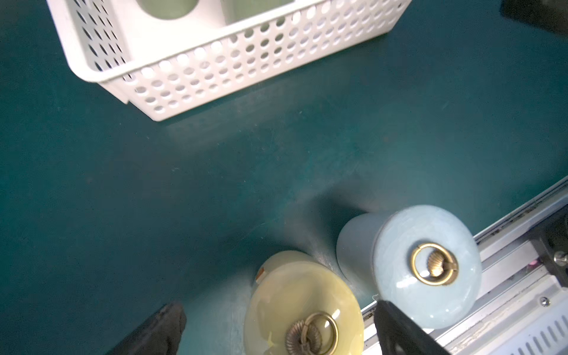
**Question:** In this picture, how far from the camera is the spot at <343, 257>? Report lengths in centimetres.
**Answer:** It's 19.5cm away.

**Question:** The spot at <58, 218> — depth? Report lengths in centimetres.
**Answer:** Looks like 20.4cm.

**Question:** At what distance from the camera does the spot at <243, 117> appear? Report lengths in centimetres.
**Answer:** 22.9cm, roughly.

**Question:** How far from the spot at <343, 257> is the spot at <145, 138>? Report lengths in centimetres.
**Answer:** It comes to 24.0cm.

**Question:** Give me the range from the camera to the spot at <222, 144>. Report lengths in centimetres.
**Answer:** Roughly 22.4cm.

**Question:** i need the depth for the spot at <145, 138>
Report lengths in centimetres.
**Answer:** It's 21.9cm away.

